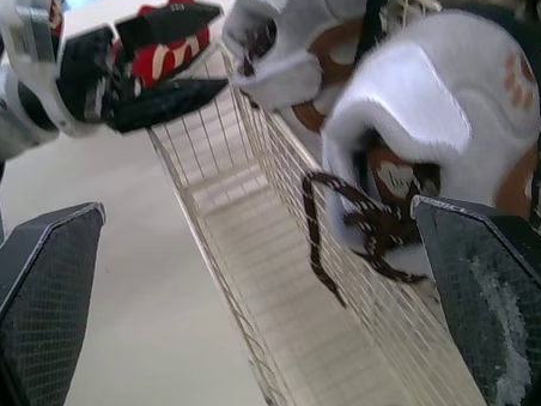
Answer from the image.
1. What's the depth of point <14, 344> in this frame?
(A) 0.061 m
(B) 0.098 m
A
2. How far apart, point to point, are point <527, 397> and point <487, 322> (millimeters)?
13 mm.
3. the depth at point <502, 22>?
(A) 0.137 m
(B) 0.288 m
A
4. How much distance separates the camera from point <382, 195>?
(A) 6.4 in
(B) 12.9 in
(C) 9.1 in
A
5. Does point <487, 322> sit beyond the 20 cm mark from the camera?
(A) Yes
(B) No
B
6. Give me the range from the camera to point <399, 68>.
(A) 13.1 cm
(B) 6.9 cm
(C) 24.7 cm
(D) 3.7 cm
A
